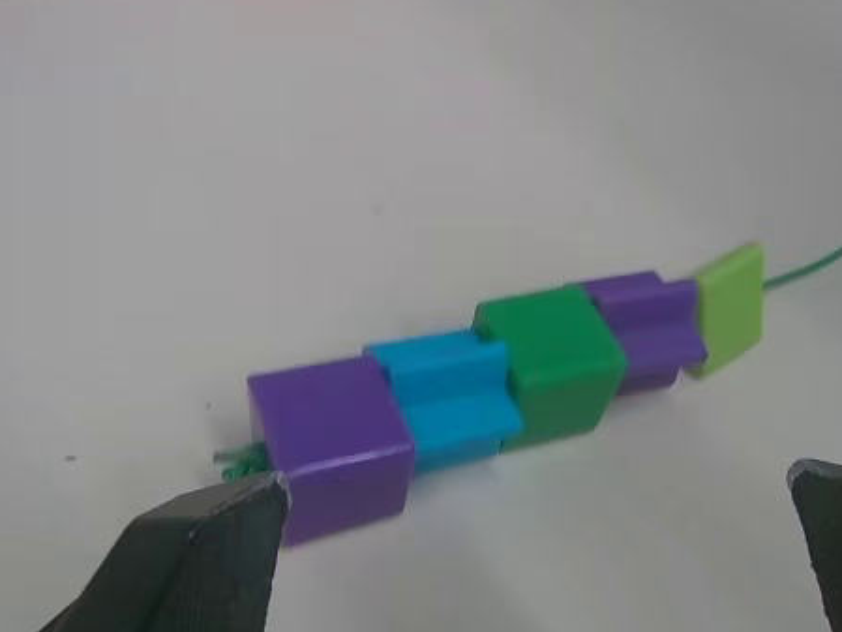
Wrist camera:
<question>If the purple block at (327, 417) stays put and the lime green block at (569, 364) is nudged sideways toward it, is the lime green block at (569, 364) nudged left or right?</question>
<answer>Left.</answer>
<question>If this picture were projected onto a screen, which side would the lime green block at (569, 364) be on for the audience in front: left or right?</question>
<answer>Right.</answer>
